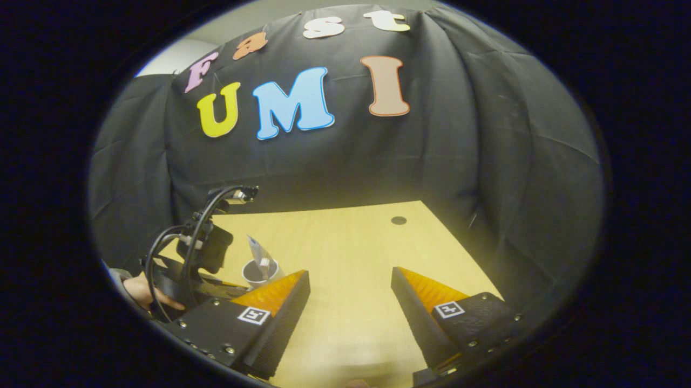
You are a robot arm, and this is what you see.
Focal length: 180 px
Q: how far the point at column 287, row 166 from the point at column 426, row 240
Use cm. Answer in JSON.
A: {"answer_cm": 61.0}
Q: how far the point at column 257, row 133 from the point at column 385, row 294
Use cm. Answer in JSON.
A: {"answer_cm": 81.1}
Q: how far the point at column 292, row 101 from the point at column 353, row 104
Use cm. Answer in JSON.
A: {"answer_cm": 24.9}
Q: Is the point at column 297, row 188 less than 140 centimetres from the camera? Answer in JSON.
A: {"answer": true}
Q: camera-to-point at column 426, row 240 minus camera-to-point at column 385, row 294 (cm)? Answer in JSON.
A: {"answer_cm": 15.3}
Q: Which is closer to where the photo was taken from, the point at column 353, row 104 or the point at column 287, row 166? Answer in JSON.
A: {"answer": "point at column 353, row 104"}
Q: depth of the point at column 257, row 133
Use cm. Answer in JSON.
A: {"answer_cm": 65.6}
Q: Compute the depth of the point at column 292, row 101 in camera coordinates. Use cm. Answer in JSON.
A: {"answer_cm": 57.6}
